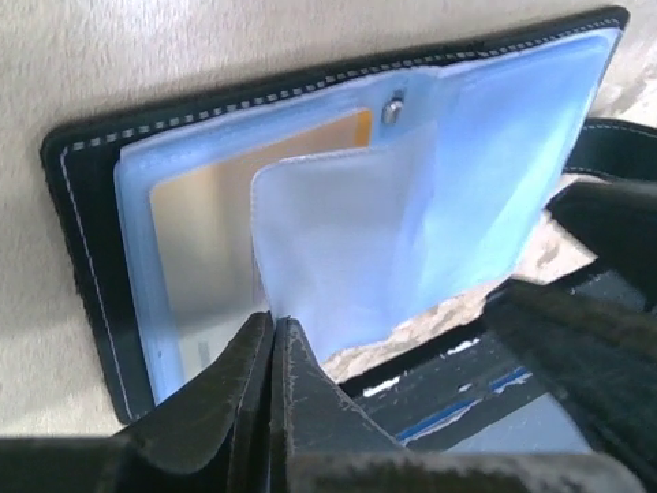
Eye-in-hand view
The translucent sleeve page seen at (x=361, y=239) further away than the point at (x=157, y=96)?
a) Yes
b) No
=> a)
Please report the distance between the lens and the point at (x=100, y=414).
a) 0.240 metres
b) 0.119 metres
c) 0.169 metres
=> c)
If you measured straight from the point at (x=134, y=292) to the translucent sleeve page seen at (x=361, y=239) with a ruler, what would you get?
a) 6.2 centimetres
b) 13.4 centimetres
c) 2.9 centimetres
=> a)
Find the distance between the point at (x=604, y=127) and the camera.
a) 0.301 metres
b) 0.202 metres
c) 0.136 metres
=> b)
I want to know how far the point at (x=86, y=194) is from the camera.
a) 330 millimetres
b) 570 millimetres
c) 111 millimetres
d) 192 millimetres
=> c)
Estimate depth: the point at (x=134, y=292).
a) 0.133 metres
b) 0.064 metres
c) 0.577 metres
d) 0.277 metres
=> a)
